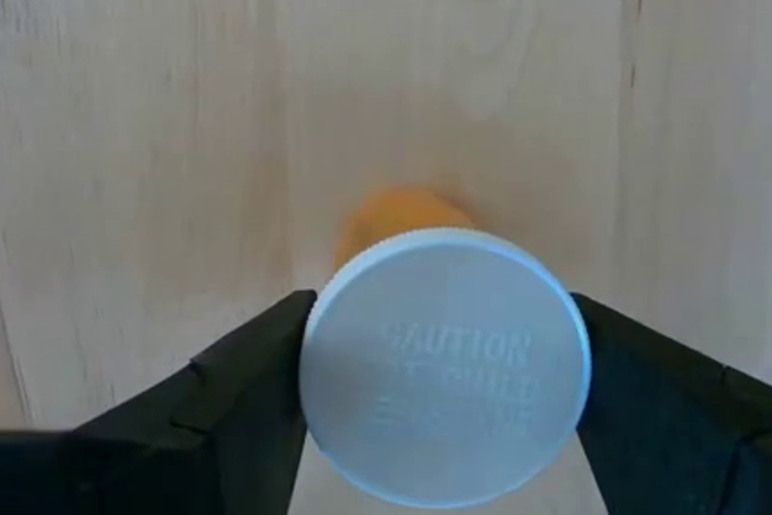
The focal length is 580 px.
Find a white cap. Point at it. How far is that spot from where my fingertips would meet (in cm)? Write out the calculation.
Where the fingertips would meet: pixel (447, 321), depth ≈ 11.0 cm
White cap: pixel (448, 359), depth ≈ 8.5 cm
Ahead = object depth − fingertip depth = 8.5 − 11.0 = -2.5 cm
Right of the fingertips ≈ -0.2 cm
Down from the fingertips ≈ 0.1 cm
Straight-line distance = √(ahead² + right² + down²) = √((-2.5)² + (-0.2)² + 0.1²) = 2.5 cm
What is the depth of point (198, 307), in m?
0.158
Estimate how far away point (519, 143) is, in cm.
16.0
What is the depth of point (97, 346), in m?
0.157
